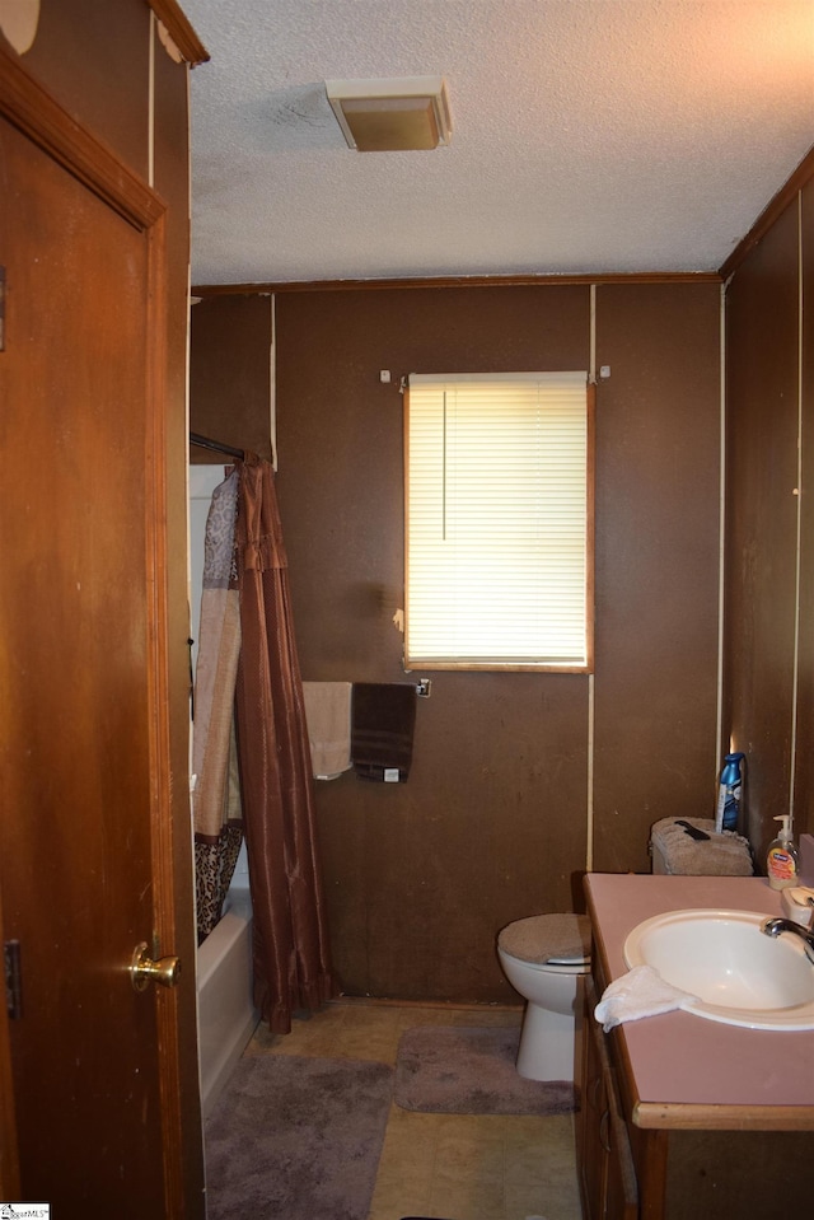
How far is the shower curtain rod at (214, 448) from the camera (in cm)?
266.7
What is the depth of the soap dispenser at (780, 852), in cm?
211.7
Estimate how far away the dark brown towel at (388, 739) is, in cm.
315.8
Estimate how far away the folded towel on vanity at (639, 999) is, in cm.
156.2
